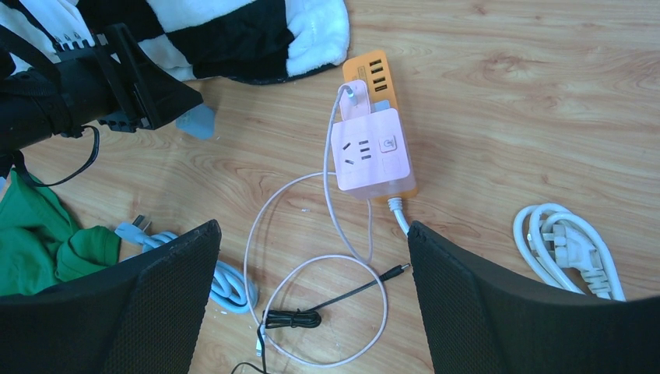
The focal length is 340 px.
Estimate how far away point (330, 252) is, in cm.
35.6
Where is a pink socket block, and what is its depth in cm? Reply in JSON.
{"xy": [370, 147], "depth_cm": 27.1}
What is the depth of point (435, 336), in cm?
11.1
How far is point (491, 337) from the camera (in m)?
0.073
